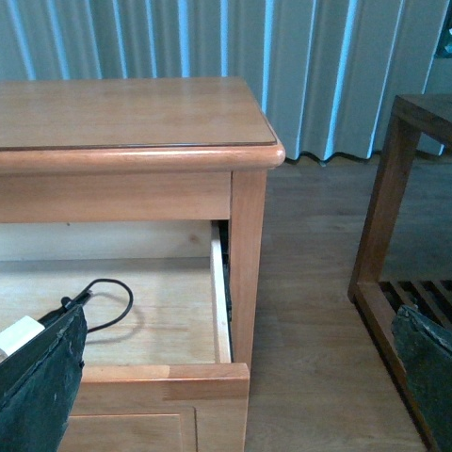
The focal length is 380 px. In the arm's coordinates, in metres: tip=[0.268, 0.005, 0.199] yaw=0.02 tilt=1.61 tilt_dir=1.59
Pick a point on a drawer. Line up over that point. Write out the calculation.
Drawer: pixel (162, 386)
Where the gripper would land: below the image
Gap right in the image: about -0.041 m
Gap up in the image: about 0.101 m
Image right, in the arm's axes = (cos(yaw), sin(yaw)) = (cos(0.02), sin(0.02)) = (1.000, 0.020)
Image up, in the arm's axes = (-sin(yaw), cos(yaw)) = (-0.020, 1.000)
Move = gap right * image right + gap up * image up = -0.041 * (1.000, 0.020) + 0.101 * (-0.020, 1.000) = (-0.043, 0.100) m
New position = tip + move = (0.268, 0.005) + (-0.043, 0.100) = (0.225, 0.105) m
Distance to move = sqrt((-0.043)^2 + 0.100^2) = 0.109 m
Lined up already (within 0.02 m)? 0.109 >= 0.02, so no
